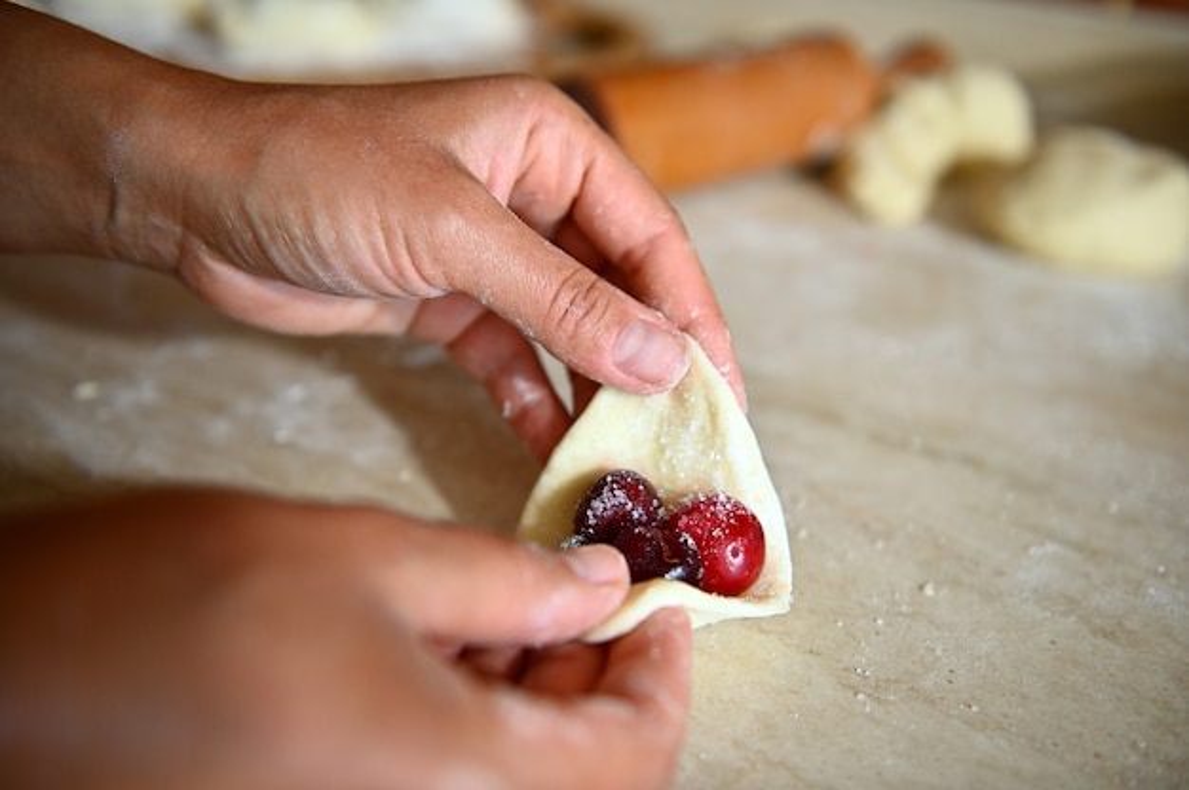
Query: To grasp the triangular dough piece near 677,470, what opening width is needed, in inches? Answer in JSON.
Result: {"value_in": 2.7}
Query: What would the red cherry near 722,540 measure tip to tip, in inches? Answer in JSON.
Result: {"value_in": 1.0}
